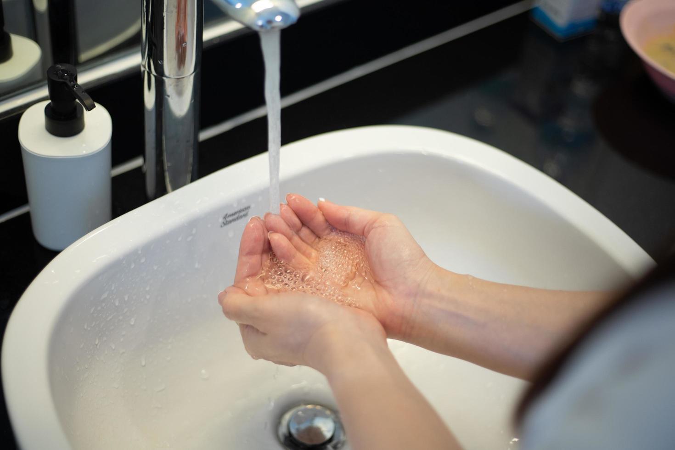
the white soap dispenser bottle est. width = 77 mm
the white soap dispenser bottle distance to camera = 964 mm
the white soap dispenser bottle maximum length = 165 mm
